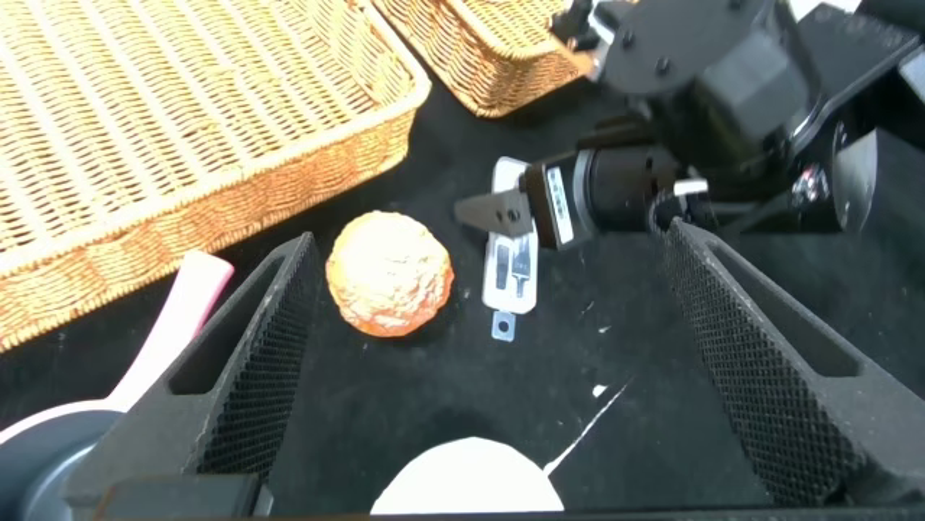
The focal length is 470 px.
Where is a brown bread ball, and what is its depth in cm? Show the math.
Position in the image: (390, 269)
Opposite edges: (342, 230), (430, 318)
Span in pixels = √((430 − 342)² + (318 − 230)²) = 124 px
True span ≈ 7.3 cm
Distance = focal length × true span ÷ span in pixels = 470 × 7.3 ÷ 124 = 27.7 cm
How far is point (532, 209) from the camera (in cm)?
26.9
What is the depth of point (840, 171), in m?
0.184
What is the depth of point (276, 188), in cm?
27.7
